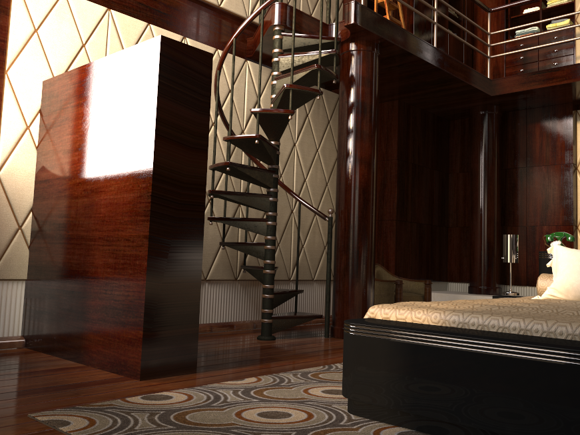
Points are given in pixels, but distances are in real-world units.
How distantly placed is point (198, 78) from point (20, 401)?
159cm

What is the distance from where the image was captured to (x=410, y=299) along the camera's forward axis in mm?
4959

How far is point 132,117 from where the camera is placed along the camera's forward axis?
2.82 metres

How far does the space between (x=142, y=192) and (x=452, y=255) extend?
457 cm

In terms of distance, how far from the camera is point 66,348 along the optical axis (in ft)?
10.1

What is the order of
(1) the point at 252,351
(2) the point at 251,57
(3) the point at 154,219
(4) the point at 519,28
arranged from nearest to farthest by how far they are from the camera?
(3) the point at 154,219 → (1) the point at 252,351 → (2) the point at 251,57 → (4) the point at 519,28

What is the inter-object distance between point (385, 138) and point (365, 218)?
6.27 ft

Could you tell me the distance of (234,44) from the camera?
153 inches

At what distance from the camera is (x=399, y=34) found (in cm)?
448

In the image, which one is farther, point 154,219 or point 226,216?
point 226,216

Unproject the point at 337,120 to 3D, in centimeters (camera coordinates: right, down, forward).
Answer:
(45, -92, 558)

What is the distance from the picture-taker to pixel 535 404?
1.63 metres

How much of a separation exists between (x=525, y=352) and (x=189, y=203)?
1682mm

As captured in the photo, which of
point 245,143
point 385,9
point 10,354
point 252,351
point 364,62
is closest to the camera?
point 10,354

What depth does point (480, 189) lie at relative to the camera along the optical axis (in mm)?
5936

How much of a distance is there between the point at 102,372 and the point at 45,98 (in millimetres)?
1691

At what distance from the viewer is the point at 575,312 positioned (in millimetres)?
2096

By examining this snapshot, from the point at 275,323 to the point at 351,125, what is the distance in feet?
5.05

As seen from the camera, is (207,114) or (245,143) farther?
(245,143)

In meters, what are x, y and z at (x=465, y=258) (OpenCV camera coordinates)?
(1.92, 0.45, 6.40)

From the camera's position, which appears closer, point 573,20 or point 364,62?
point 364,62

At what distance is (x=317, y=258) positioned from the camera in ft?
17.4

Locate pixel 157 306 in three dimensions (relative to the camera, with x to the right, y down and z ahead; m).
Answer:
(-0.59, 0.40, 2.67)
